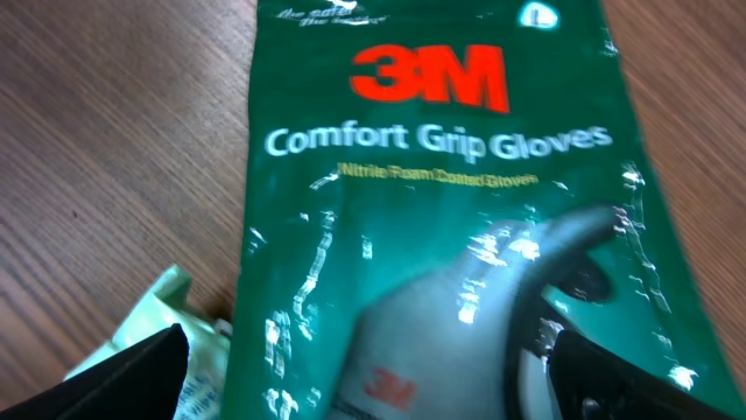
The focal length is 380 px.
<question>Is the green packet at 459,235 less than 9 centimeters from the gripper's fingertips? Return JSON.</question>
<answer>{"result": true}</answer>
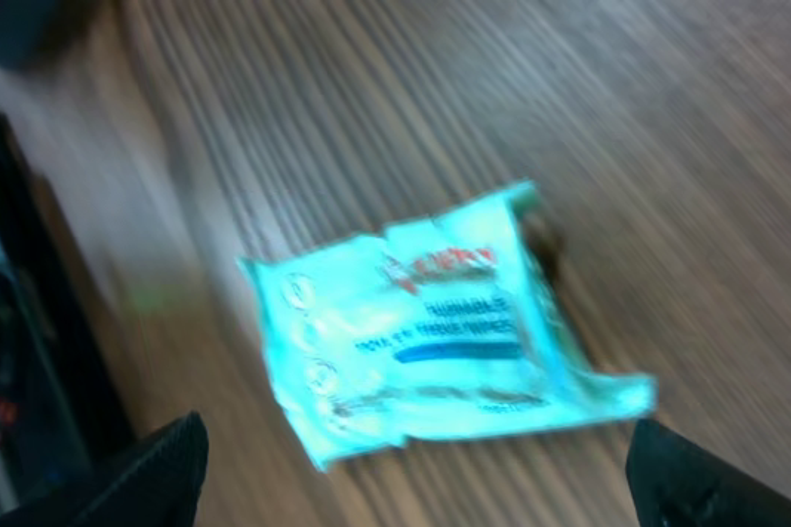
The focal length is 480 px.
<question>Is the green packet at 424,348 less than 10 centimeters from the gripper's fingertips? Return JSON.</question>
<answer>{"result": true}</answer>
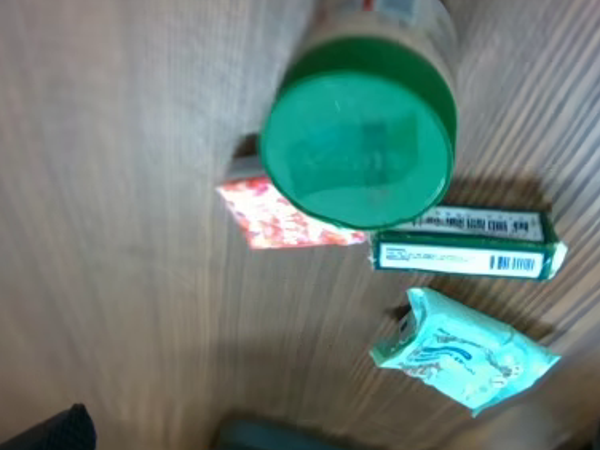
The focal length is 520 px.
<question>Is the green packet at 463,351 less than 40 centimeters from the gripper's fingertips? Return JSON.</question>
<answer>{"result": true}</answer>
